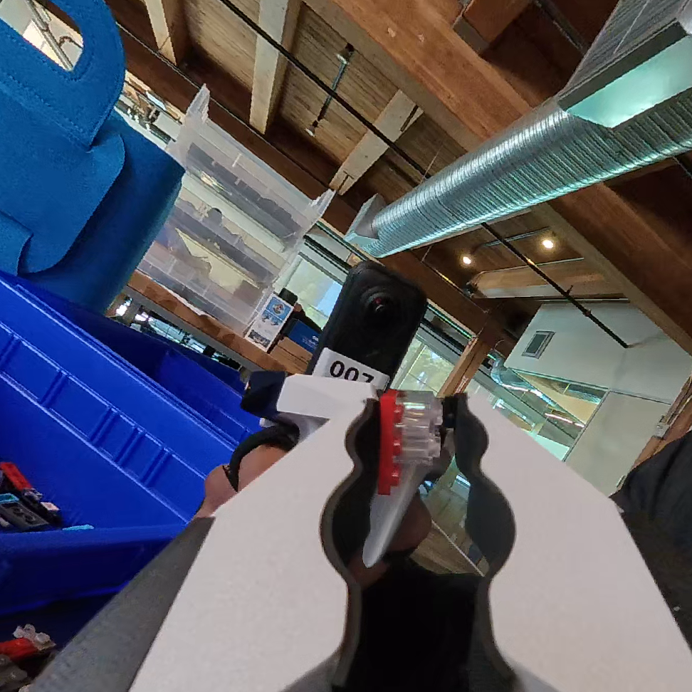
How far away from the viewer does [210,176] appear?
1.83 meters

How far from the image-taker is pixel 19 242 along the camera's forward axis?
21.50 inches

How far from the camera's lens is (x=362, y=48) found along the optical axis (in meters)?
4.07

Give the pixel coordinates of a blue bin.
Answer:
[48, 370]

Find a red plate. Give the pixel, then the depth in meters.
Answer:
(389, 444), 0.141 meters

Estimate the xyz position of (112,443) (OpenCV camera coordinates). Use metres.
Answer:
(-0.146, 0.069, 0.384)

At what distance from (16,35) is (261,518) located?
1.861 feet

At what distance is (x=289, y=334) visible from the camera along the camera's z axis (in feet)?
5.87

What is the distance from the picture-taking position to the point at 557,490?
0.09 metres

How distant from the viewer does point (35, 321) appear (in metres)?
0.43

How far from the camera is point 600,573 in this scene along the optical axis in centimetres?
7.4

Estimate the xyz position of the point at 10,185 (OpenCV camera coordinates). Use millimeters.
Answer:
(-264, -116, 542)

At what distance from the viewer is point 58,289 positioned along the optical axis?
0.57 m
